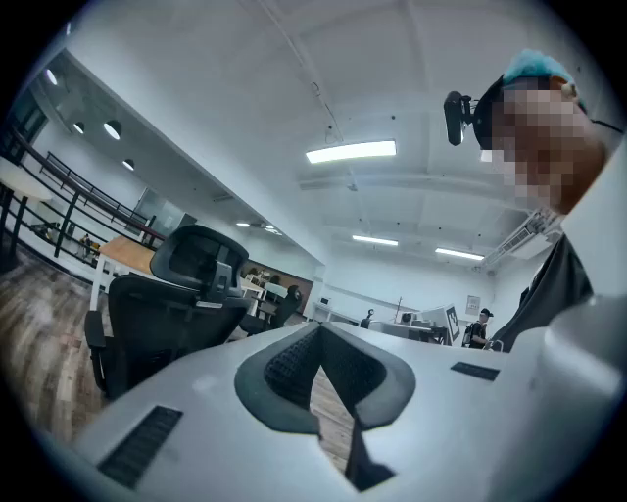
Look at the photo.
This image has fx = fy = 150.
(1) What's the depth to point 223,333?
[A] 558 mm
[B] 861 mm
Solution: [A]
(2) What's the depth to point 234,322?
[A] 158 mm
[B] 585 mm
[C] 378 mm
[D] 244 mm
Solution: [B]
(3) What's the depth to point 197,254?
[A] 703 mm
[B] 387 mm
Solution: [B]
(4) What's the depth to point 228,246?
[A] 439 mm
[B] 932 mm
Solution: [A]
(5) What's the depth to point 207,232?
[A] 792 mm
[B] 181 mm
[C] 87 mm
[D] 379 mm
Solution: [D]
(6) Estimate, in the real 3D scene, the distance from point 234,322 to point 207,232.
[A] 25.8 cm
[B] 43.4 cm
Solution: [B]
